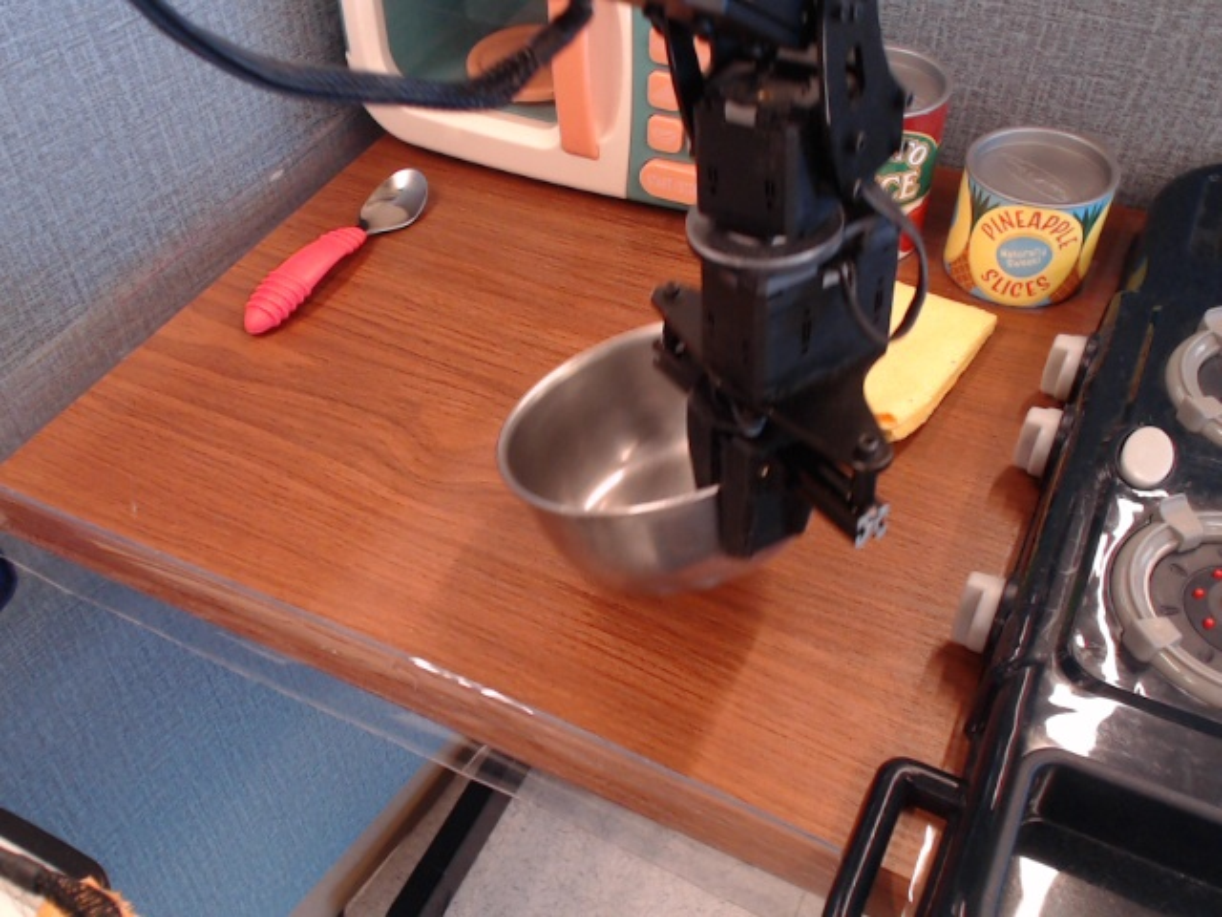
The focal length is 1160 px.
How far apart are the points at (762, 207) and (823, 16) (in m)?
0.050
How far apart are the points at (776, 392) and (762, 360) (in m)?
0.013
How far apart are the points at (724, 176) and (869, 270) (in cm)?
5.0
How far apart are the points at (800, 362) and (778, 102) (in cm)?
7.2
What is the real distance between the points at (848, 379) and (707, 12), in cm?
12.4
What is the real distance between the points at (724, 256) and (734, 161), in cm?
2.3
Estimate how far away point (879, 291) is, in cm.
31.0
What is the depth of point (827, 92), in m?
0.252
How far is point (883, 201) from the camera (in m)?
0.300
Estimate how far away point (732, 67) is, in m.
0.283
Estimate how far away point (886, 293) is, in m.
0.312
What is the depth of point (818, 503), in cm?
31.5
